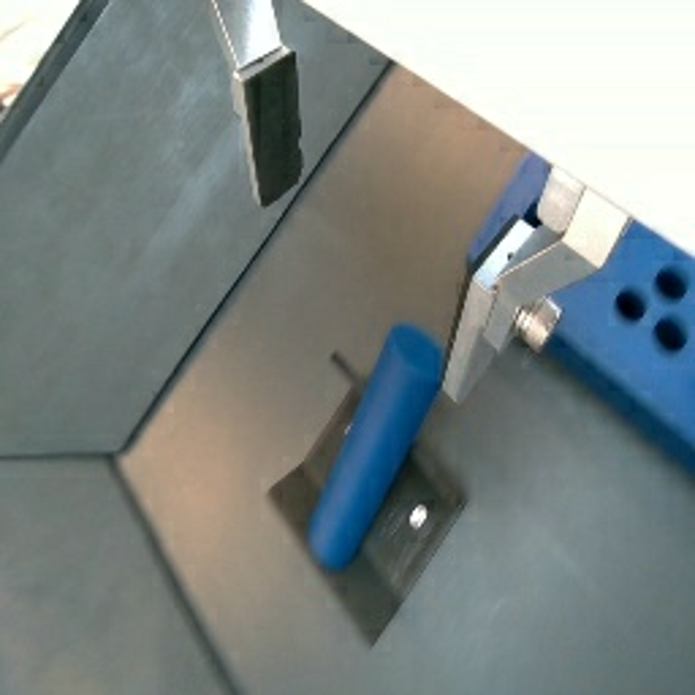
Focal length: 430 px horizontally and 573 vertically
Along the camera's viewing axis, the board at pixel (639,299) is 28.6cm out.
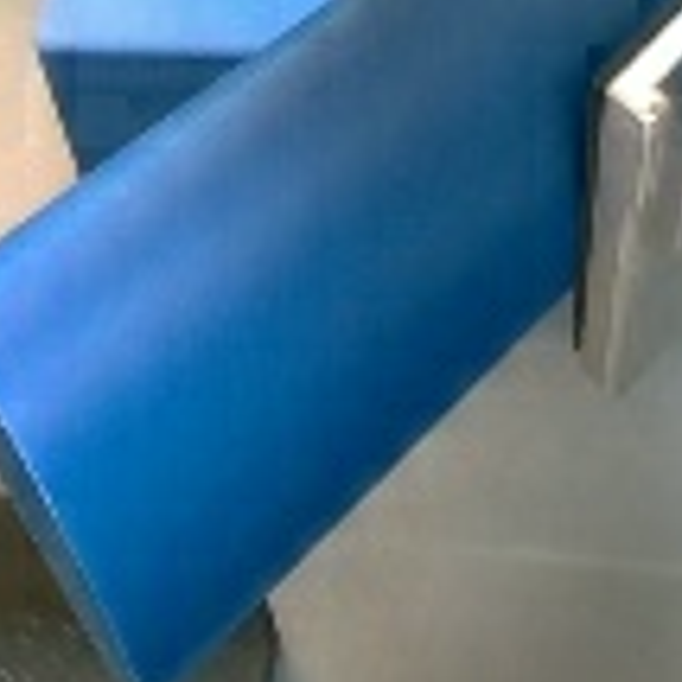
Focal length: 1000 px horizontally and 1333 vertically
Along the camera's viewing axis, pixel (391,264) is 10.7cm out.
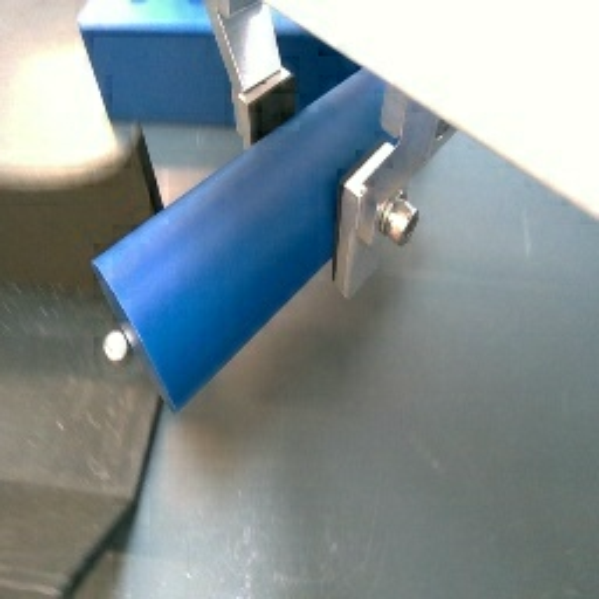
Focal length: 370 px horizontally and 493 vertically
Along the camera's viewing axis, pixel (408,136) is 10.0cm out.
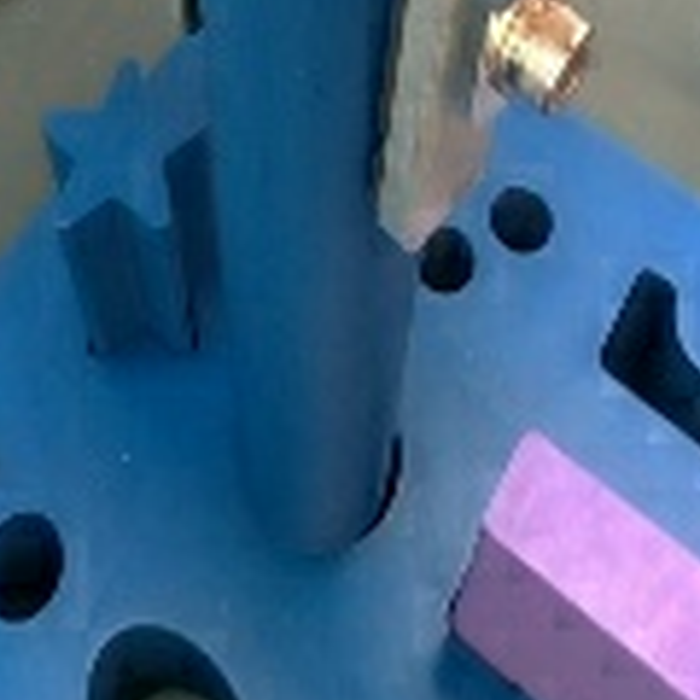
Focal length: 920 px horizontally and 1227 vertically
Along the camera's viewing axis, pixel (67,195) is 21.8cm out.
